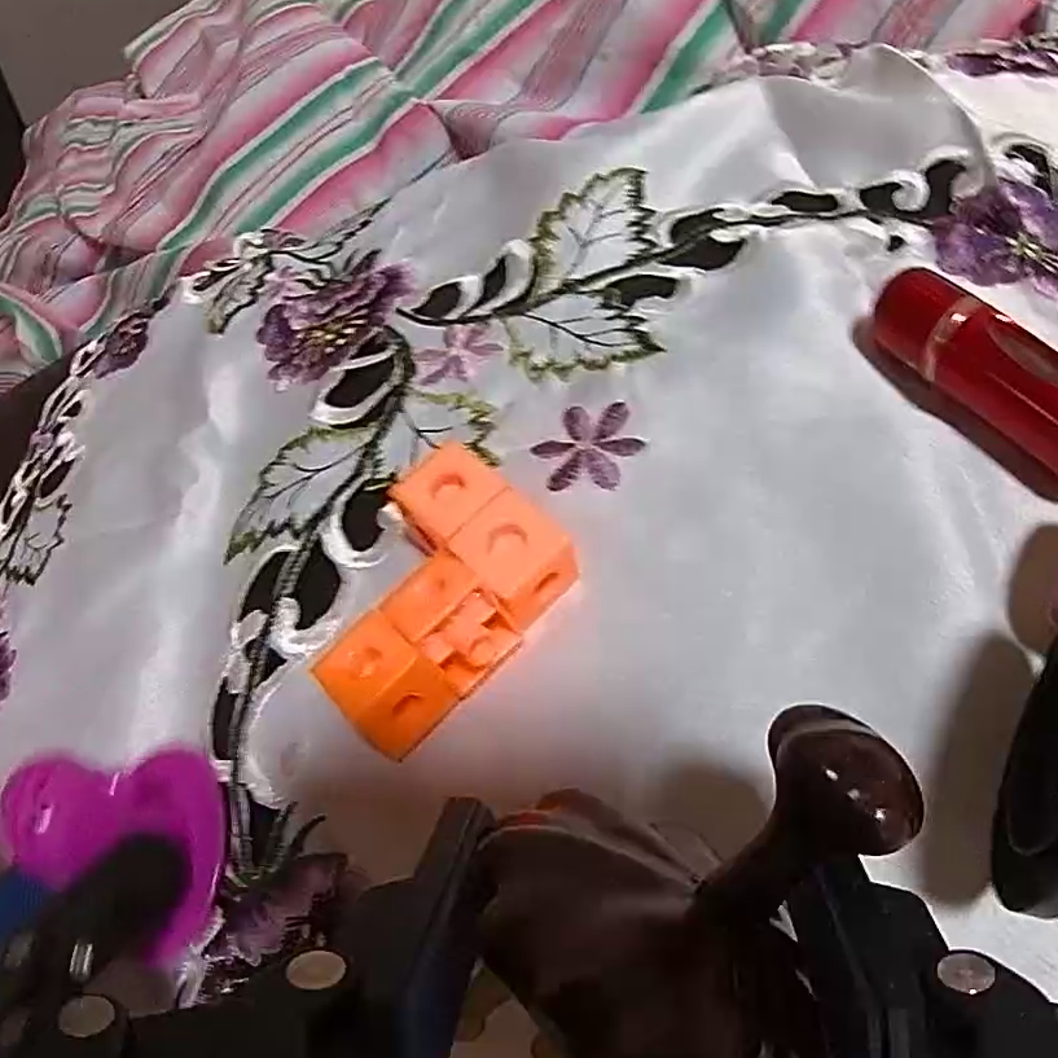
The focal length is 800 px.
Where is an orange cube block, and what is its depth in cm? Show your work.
Position in the image: (438, 606)
Endpoints: (338, 710), (520, 491)
Apparent size = sqrt((520 - 338)**2 + (710 - 491)**2) = 285 px
Physical size ~ 6.0 cm
Depth = focal length * physical size / apparent size = 800 * 6.0 / 285 = 16.8 cm
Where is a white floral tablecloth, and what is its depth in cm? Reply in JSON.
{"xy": [773, 508], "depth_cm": 17.8}
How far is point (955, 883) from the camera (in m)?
0.132
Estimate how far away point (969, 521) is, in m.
0.167
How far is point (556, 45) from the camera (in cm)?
40.7
